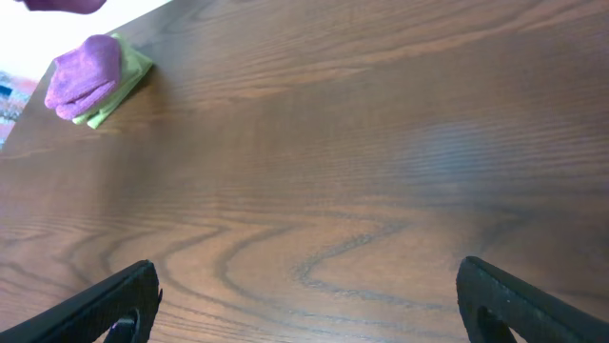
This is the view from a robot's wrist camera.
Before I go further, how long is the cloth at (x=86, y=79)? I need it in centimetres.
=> about 15.5 cm
